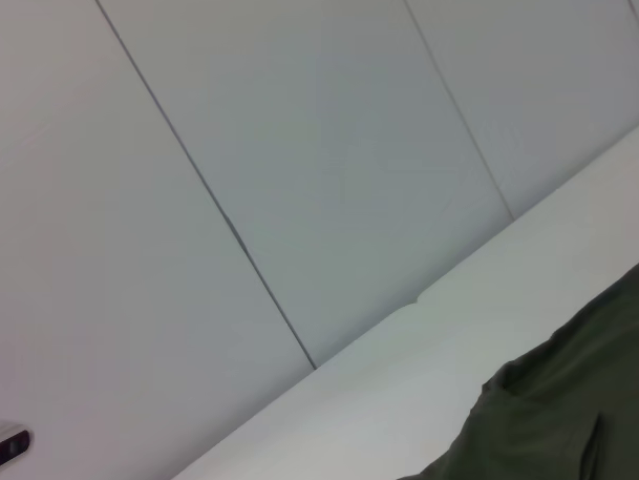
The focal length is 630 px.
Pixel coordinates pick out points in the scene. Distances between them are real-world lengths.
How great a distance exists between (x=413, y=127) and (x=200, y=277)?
36.9 centimetres

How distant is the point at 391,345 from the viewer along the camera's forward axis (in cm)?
75.1

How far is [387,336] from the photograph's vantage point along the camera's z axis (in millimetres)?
783

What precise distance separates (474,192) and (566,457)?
594 mm

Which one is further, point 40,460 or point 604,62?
point 604,62

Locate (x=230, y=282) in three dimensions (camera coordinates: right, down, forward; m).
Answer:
(-0.112, 0.053, 0.800)

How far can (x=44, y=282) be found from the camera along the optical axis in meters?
0.71

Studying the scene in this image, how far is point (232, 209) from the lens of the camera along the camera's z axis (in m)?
0.80

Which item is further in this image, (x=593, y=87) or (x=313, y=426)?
(x=593, y=87)

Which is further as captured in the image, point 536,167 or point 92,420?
point 536,167

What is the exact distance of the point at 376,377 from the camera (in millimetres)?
688

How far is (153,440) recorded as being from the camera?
763 mm

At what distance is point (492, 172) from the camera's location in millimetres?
963

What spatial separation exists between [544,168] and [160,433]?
2.241ft

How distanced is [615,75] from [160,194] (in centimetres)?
76.0

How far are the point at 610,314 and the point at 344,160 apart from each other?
42.0 cm

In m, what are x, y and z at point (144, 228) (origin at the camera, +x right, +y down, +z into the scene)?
(-0.207, -0.014, 0.757)

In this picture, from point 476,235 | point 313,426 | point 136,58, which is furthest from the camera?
point 476,235

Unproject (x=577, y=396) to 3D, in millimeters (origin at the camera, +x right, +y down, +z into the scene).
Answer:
(185, 112, 458)

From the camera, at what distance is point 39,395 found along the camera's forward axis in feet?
2.34

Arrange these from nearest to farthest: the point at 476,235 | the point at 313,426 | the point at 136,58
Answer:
the point at 313,426, the point at 136,58, the point at 476,235

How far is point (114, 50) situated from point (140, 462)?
48.0cm

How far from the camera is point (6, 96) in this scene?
0.70 m
